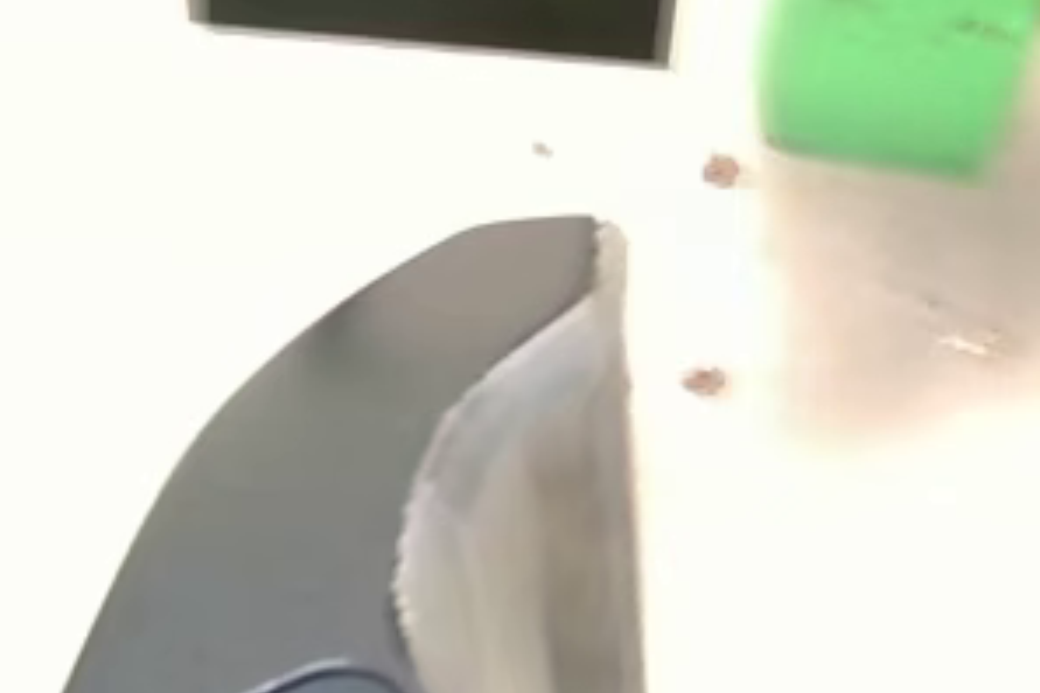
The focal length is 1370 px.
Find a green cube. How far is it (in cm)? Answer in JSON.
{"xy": [912, 5], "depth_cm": 23.3}
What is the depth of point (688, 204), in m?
0.300
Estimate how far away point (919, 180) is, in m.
0.296
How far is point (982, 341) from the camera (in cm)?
32.0
